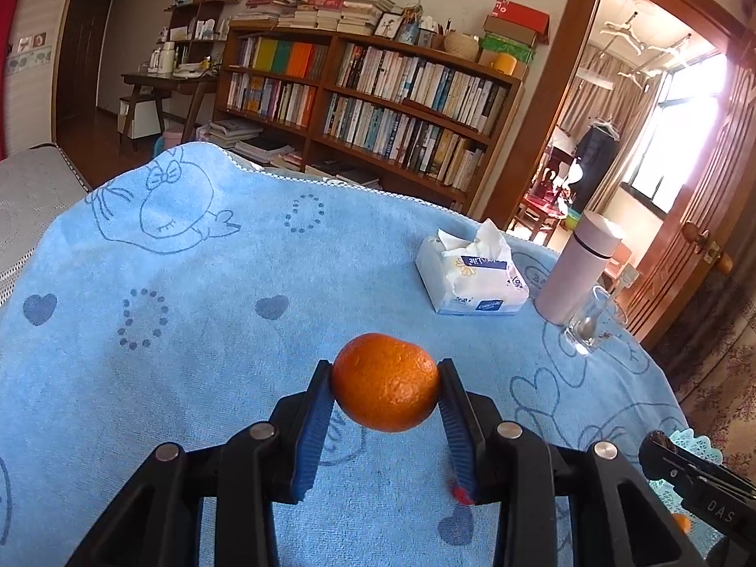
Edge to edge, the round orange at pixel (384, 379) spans 1.4 inches.
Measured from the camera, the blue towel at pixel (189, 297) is 10.5 inches away.
